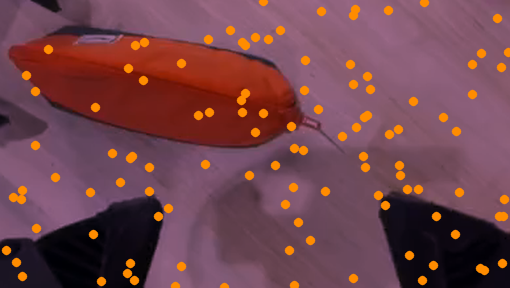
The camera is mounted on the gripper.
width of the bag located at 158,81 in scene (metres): 0.081
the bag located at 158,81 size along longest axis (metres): 0.236
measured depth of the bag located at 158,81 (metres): 0.364
